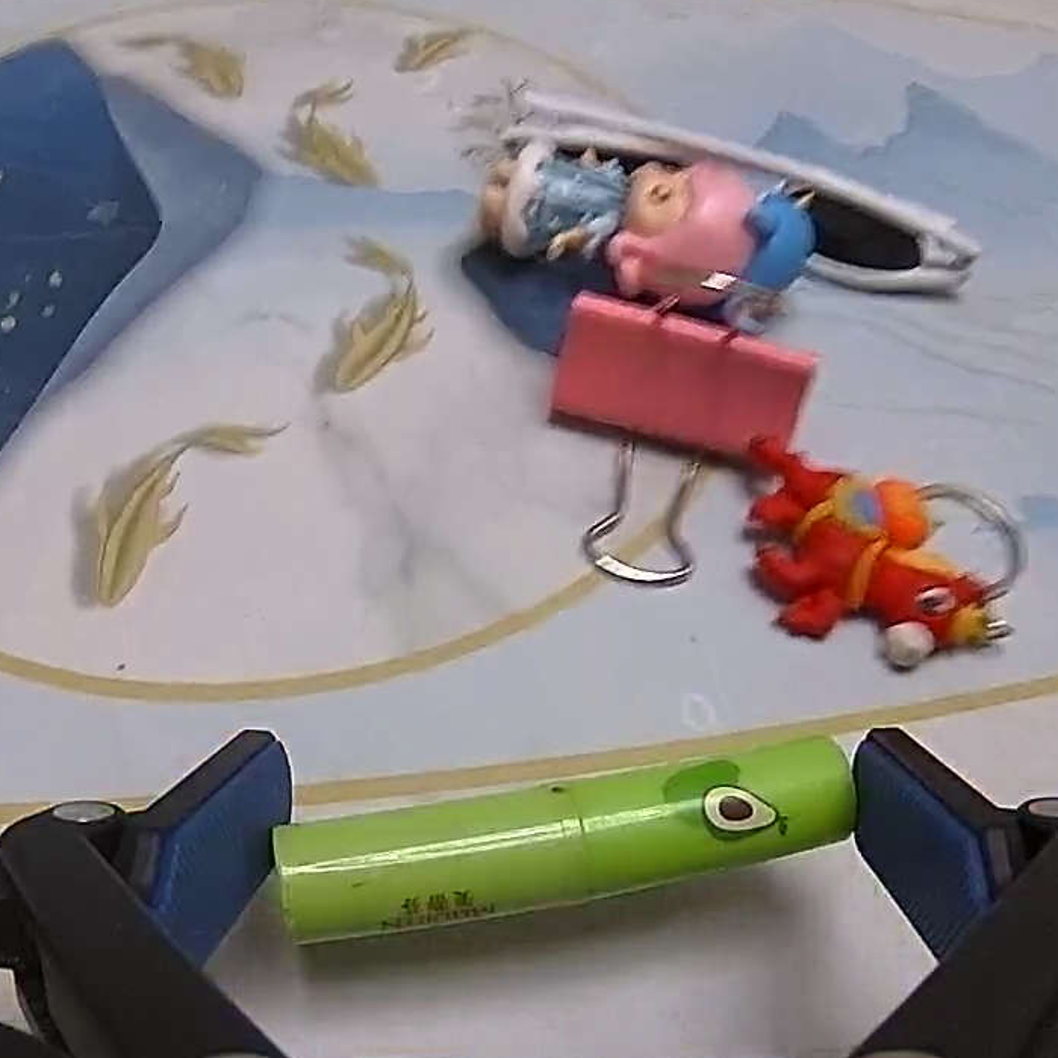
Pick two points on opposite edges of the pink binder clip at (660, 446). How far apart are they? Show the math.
Physical size ≈ 5.3 cm
Edges: (620, 581), (698, 320)
Apparent size = √((698 - 620)² + (581 - 320)²) = 272 px
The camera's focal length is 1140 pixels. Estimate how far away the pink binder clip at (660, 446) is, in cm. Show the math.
Depth = focal length × physical size / apparent size = 1140 × 5.3 / 272 = 22.2 cm
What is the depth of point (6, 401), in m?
0.217
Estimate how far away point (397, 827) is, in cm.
13.7
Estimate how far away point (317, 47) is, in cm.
32.0
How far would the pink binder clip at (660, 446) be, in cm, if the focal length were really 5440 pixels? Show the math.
Depth = focal length × physical size / apparent size = 5440 × 5.3 / 272 = 106.0 cm
